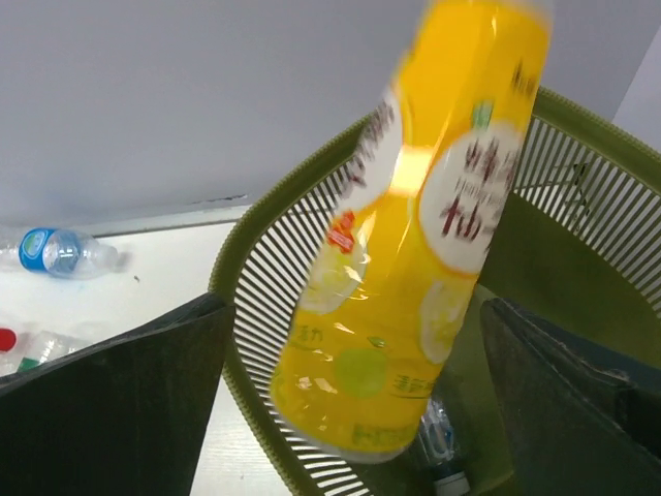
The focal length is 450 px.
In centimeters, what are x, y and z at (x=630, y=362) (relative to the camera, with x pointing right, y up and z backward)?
(6.0, -2.3, -8.5)

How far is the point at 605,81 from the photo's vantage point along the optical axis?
44.6 cm

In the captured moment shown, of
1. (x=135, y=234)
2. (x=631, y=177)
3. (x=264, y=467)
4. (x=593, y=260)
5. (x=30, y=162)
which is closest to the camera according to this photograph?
(x=631, y=177)

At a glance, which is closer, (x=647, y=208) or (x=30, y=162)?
(x=647, y=208)

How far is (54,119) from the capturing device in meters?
0.518

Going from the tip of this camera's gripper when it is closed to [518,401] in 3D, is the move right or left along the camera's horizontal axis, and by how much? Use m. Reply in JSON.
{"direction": "right", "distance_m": 0.040}

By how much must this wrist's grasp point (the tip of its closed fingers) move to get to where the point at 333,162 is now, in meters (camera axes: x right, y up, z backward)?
(-0.006, 0.071, -0.129)

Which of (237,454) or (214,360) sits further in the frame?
(237,454)

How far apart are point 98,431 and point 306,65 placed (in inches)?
16.83

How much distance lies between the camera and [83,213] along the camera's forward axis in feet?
2.276

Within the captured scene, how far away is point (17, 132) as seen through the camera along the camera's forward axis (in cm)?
53.6

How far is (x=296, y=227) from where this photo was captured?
0.941 ft

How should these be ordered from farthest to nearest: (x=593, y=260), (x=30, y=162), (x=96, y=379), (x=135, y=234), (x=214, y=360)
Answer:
(x=135, y=234) → (x=30, y=162) → (x=593, y=260) → (x=214, y=360) → (x=96, y=379)

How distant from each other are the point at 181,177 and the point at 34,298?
272 millimetres

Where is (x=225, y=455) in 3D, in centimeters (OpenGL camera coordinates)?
(-11.5, -23.0, -50.2)

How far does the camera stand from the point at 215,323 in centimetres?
13.6

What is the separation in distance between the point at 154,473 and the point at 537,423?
0.087 m

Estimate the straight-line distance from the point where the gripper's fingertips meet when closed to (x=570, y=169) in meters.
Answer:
0.206

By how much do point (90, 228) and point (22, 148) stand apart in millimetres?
156

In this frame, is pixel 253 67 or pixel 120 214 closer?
pixel 253 67

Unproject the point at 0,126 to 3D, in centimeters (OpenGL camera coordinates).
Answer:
(-37.3, 13.8, -52.7)

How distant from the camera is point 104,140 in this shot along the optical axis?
1.800ft

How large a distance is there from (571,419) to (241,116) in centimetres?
49.0

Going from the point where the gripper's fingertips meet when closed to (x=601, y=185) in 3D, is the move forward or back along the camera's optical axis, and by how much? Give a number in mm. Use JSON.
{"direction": "forward", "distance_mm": 108}

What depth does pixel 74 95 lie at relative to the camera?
1.599ft

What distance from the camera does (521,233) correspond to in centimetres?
36.7
